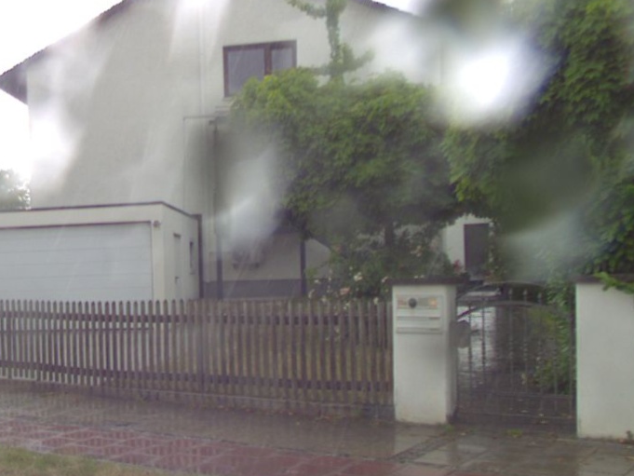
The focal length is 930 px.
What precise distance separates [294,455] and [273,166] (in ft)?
17.6

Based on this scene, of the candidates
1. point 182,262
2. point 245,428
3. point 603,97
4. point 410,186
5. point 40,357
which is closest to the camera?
point 603,97

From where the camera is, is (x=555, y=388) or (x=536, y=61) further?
(x=555, y=388)

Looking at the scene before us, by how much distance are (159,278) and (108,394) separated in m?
8.59

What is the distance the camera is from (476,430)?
8.74 meters

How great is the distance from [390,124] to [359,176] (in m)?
0.78

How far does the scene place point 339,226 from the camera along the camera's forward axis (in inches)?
536

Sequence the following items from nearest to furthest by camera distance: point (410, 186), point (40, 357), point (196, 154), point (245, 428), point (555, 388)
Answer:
point (245, 428), point (555, 388), point (40, 357), point (410, 186), point (196, 154)

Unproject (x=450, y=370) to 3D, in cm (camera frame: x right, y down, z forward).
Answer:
(114, 117, 883)

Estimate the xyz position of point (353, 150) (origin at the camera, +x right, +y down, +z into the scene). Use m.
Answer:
(0.43, -1.12, 12.97)

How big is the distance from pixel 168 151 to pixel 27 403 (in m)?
15.1

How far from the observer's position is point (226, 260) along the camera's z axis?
25.1 m

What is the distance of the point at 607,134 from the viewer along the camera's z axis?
27.9 ft

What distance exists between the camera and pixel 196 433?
9905 millimetres

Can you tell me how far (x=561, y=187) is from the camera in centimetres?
851

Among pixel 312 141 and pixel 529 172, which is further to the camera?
pixel 312 141

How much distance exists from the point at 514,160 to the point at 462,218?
523cm

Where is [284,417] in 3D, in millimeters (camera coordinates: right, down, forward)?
(-340, 1748, 9424)

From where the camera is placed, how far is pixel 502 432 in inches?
340

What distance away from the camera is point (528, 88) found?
8796 mm

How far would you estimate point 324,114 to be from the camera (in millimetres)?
13419

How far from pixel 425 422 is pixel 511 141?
258cm
